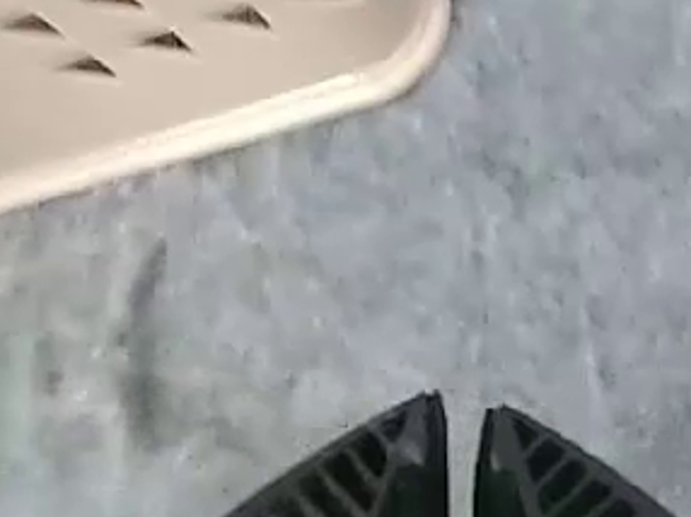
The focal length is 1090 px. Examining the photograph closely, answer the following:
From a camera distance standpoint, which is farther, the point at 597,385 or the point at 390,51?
the point at 390,51

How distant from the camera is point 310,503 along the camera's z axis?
0.112 meters

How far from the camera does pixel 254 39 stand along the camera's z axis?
0.201 m

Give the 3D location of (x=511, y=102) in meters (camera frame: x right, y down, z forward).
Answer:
(0.031, -0.030, 0.205)

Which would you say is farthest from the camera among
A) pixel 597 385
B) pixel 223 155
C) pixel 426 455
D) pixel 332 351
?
pixel 223 155

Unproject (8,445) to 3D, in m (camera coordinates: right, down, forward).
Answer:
(-0.064, 0.036, 0.225)

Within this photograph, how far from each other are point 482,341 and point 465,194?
0.029m

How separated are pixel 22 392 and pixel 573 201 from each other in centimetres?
11.5

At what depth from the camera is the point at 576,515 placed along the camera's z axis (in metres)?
0.111

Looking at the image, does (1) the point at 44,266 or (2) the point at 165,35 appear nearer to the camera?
(2) the point at 165,35

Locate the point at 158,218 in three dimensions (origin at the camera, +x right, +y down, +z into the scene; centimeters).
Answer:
(-3.7, -0.8, 23.0)

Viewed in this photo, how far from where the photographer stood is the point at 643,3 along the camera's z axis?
0.200 meters

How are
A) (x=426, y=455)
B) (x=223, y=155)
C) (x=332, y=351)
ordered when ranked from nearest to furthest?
(x=426, y=455) → (x=332, y=351) → (x=223, y=155)

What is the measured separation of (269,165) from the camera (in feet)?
0.732

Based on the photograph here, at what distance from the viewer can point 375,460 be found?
0.403 feet

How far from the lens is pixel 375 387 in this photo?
19.7cm

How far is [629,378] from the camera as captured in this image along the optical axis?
17.8 centimetres

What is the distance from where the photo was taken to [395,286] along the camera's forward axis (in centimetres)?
20.2

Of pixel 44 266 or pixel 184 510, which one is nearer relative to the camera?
pixel 184 510

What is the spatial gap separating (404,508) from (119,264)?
126 millimetres

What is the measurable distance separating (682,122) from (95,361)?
4.80 inches

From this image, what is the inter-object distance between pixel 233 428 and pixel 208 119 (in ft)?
0.202
